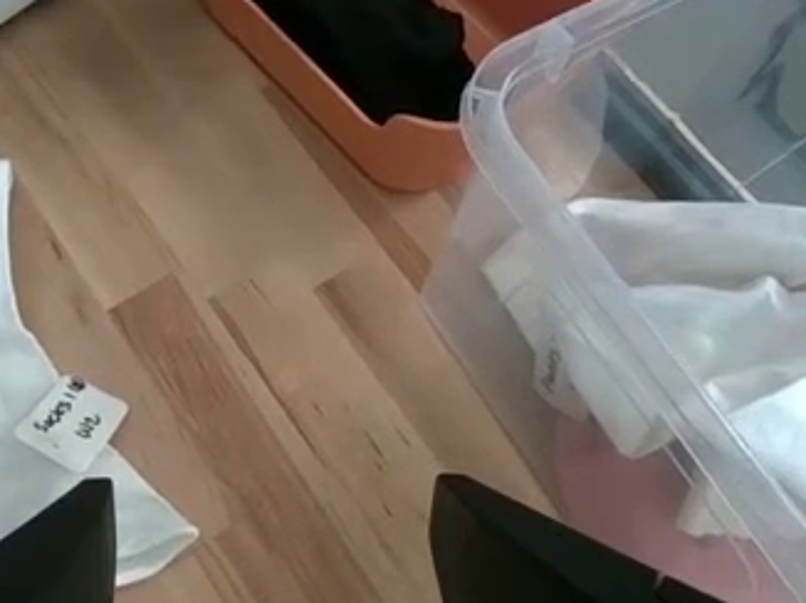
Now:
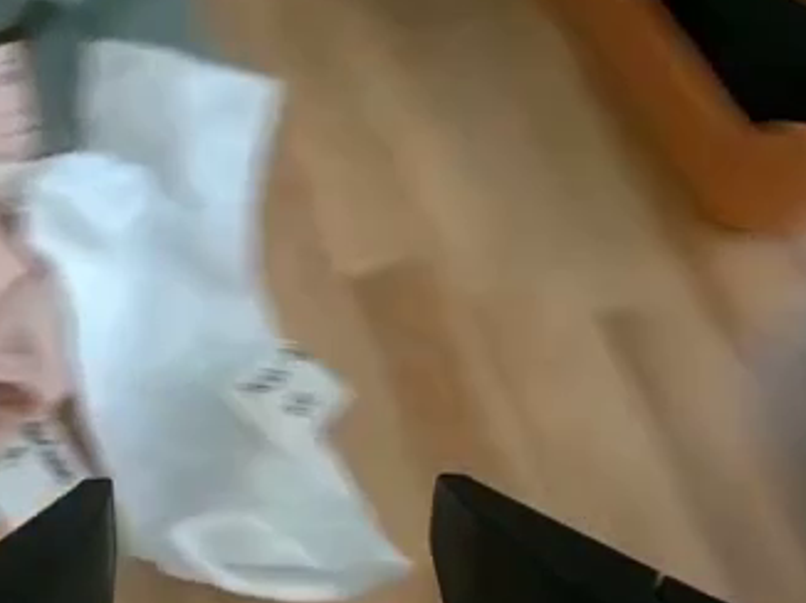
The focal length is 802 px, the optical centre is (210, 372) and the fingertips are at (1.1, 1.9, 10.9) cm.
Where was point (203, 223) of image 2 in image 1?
out of view
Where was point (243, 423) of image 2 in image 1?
[45, 455]
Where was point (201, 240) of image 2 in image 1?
out of view
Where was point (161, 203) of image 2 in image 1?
out of view
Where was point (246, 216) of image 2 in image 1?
[7, 283]
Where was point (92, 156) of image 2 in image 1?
out of view
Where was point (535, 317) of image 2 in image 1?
[265, 301]
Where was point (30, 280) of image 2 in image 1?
out of view
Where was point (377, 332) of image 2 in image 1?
[138, 348]
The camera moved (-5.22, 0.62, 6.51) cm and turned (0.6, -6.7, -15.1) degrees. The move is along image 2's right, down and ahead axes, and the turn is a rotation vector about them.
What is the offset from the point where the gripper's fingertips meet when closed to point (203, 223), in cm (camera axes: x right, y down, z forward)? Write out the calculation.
Same point in image 1: out of view, so can't triangulate
Depth ≈ 31.5 cm
Right of the camera = (x - centre x) · depth / focal length = (203 - 210) · 31.5 / 802 = -0.3 cm
Down from the camera = (y - centre y) · depth / focal length = (223 - 372) · 31.5 / 802 = -5.9 cm
Offset = (right, down, depth) - fingertips = (-0.3, -5.9, 31.5) - (1.1, 1.9, 10.9) = (-1.4, -7.8, 20.6) cm
Between the fingers? no
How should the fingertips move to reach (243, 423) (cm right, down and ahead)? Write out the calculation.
Same point in image 1: (45, 455)
Lens distortion: small
Without the rotation = (45, 455) rotated by (-0.6, 6.7, 15.1) degrees = (123, 429)
Parallax in x = 123 - 243 = -120 px
Pixels from centre = 123 - 210 = -87 px
Depth = (focal length · move right - pixels from centre · move ahead) / parallax = (802 · (-5.22) - (-87) · 6.51) / (-120) = (-4186.44 - (-566.37)) / (-120) = -3620.07 / (-120) = 30.2 cm
Right of the camera = (x - centre x) · depth / focal length = (243 - 210) · 30.2 / 802 = 1.2 cm
Down from the camera = (y - centre y) · depth / focal length = (423 - 372) · 30.2 / 802 = 1.9 cm
Offset = (right, down, depth) - fingertips = (1.2, 1.9, 30.2) - (1.1, 1.9, 10.9) = (0.1, 0.0, 19.3) cm
Between the fingers? no
